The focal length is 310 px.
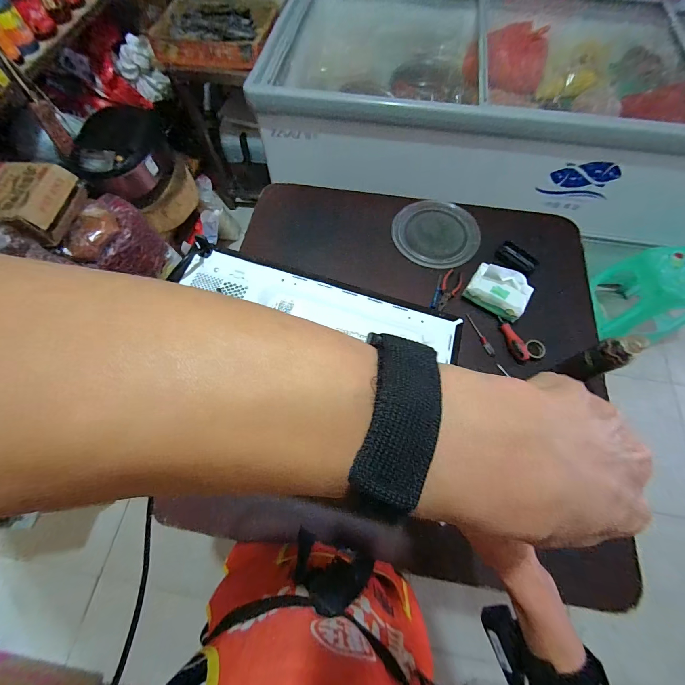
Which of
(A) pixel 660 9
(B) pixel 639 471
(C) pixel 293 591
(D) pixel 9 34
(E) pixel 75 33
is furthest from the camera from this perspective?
(A) pixel 660 9

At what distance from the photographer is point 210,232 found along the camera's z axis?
163.2 centimetres

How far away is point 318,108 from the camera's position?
4.239 ft

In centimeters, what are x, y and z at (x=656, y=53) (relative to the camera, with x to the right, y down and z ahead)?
(151.6, -139.7, 150.7)

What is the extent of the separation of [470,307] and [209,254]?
0.624m

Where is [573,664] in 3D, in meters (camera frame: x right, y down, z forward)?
(0.223, 0.310, 0.300)

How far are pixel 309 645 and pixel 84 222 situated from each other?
53.03 inches

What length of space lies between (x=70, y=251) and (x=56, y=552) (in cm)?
113.7

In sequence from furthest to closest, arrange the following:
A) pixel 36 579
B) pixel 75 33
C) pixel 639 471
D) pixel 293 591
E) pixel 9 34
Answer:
pixel 75 33 → pixel 36 579 → pixel 9 34 → pixel 293 591 → pixel 639 471

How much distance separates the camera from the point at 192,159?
1.930 m

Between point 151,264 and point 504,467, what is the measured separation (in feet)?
4.671

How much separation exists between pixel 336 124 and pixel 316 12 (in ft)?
2.527

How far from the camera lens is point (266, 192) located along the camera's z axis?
0.979 metres

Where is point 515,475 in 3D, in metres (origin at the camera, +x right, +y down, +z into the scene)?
(0.059, 0.046, 0.107)

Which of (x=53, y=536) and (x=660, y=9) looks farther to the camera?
(x=660, y=9)

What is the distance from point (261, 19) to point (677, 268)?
2.067m

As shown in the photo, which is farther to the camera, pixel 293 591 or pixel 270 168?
pixel 270 168

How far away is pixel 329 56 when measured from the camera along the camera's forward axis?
171.3 centimetres

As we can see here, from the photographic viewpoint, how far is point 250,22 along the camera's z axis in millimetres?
1410

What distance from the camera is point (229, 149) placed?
1830 millimetres

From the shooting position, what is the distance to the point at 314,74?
1748mm

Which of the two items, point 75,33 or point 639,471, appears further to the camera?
point 75,33

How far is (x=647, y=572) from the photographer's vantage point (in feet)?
4.405
